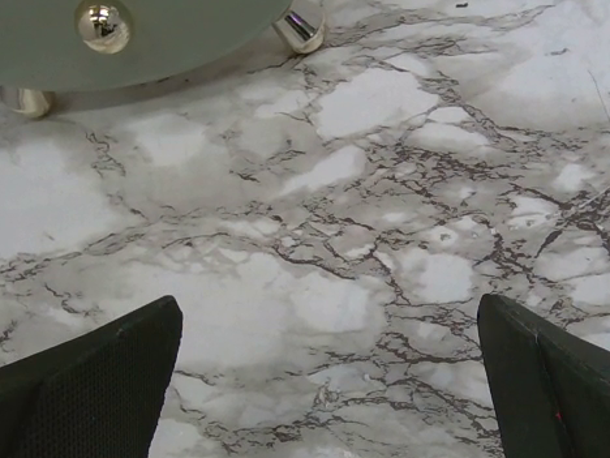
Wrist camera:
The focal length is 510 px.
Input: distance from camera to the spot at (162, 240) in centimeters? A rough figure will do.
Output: 23 cm.
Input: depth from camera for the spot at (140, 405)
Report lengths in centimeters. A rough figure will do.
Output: 12 cm.
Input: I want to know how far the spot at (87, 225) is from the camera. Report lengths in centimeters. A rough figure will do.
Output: 25 cm.
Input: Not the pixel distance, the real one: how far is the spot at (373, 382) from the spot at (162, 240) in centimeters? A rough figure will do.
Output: 11 cm.
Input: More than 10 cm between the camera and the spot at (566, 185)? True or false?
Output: True.
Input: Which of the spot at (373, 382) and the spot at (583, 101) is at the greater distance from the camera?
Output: The spot at (583, 101).
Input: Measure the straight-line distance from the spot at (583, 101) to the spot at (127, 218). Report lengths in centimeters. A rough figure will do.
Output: 21 cm.
